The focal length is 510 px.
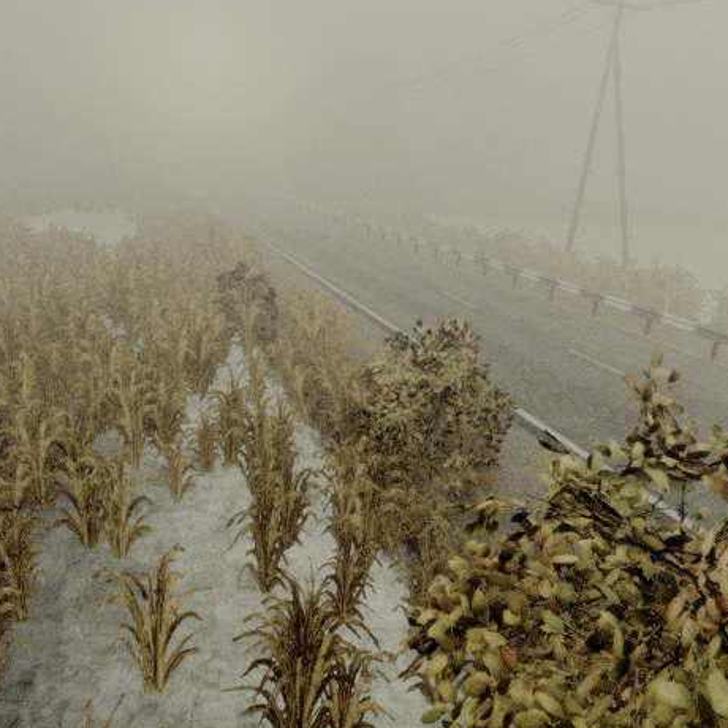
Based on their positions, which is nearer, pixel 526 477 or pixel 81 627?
pixel 81 627

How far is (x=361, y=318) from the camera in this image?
16.1 metres

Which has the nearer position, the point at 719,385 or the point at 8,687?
the point at 8,687

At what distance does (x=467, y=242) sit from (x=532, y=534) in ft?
77.3

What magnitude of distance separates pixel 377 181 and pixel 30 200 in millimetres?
34715

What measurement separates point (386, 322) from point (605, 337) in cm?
636

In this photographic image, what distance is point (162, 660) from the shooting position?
5.20 m

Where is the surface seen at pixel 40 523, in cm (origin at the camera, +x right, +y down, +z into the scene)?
(-471, 228, 724)

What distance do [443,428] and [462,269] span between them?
1729 cm

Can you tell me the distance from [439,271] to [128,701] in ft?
65.1

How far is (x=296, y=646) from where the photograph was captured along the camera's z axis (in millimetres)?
4368

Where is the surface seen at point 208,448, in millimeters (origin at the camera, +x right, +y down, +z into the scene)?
(-2622, 1376, 8440)

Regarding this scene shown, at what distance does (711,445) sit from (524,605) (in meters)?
1.66

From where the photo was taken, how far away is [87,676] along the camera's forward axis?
5441 mm

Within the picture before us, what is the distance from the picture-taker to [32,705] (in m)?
5.10

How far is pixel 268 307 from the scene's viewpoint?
1436 centimetres

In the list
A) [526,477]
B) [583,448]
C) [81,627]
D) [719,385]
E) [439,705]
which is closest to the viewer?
[439,705]

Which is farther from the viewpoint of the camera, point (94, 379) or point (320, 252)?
point (320, 252)

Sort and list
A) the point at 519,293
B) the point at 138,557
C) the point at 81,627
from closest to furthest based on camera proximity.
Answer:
the point at 81,627, the point at 138,557, the point at 519,293

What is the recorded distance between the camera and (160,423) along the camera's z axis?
27.7ft

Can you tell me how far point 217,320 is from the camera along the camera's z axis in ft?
39.4
